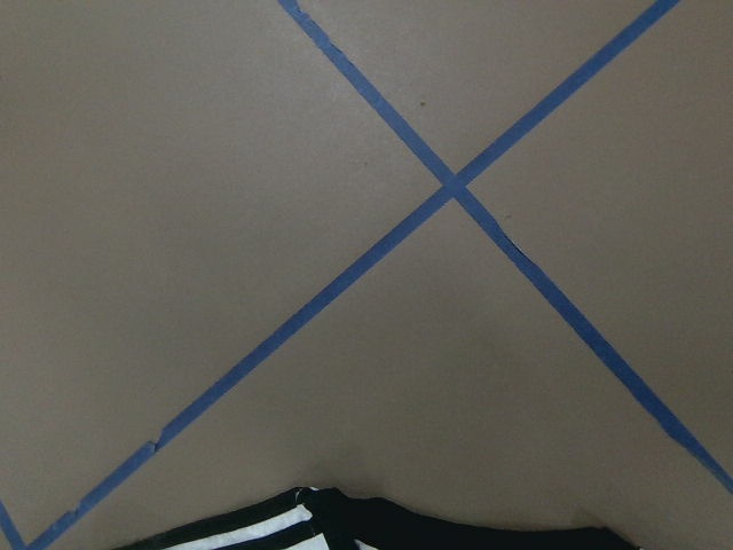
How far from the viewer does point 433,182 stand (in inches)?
13.61

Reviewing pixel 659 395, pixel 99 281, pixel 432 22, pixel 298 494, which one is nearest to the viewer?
pixel 659 395

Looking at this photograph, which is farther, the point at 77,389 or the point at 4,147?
the point at 4,147

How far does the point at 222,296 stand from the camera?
0.364m

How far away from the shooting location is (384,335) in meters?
0.338

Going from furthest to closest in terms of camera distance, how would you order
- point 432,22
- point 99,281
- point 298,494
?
point 99,281
point 432,22
point 298,494

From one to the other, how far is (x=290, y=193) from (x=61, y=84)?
0.718 ft

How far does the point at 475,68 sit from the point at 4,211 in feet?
1.218

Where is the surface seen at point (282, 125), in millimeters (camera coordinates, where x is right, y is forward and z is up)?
(-60, 373, 104)

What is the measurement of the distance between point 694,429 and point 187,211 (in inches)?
13.74

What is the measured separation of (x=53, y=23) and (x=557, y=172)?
1.353 ft

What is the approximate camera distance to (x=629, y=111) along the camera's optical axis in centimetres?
32.7

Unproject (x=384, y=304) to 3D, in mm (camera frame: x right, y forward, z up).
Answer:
(10, 341, -20)

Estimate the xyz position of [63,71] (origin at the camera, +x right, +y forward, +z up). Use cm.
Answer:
(-24.2, 42.0, 16.0)

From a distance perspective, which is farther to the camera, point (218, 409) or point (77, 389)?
point (77, 389)

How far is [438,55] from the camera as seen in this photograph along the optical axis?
35.7cm

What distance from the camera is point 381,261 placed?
34.5cm

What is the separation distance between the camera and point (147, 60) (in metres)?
0.405

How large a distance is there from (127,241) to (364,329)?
18.8cm

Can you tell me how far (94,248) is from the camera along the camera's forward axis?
0.390m

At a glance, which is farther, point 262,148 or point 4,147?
point 4,147

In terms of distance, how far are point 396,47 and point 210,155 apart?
15.2 centimetres

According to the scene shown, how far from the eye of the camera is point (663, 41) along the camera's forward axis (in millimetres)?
328
